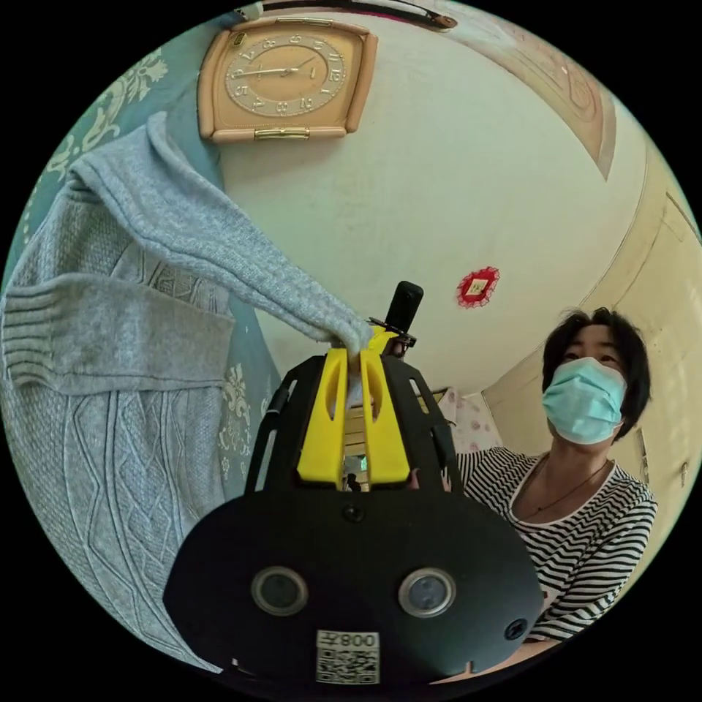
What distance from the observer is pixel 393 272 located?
0.716 meters

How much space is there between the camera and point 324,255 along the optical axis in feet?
1.945

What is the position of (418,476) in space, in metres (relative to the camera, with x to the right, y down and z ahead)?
(0.021, 0.041, 0.060)

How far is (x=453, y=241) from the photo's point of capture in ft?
2.095

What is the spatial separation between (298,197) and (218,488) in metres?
0.659

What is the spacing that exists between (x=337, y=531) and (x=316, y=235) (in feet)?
2.085

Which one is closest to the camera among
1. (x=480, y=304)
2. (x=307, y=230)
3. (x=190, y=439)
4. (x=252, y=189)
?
(x=190, y=439)

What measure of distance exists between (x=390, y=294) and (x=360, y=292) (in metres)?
0.130

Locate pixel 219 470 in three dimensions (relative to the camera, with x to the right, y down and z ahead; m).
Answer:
(-0.237, 0.200, 0.276)

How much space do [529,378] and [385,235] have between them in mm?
2587

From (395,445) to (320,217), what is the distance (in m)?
0.596

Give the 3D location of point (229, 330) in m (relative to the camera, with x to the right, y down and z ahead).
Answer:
(-0.279, -0.056, 0.402)

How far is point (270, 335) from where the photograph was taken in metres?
0.829

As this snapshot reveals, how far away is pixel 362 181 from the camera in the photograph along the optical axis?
1.381 ft

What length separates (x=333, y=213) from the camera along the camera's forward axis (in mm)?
484

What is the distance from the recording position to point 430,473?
0.060 metres

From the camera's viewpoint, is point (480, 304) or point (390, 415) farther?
point (480, 304)

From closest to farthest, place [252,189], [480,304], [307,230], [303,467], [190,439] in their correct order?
[303,467] → [190,439] → [252,189] → [307,230] → [480,304]

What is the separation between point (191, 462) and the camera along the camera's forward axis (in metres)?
0.211

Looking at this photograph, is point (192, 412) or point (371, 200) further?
point (371, 200)

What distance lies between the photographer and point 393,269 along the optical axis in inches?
27.71

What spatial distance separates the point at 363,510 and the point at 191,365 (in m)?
0.326

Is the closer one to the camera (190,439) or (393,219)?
(190,439)
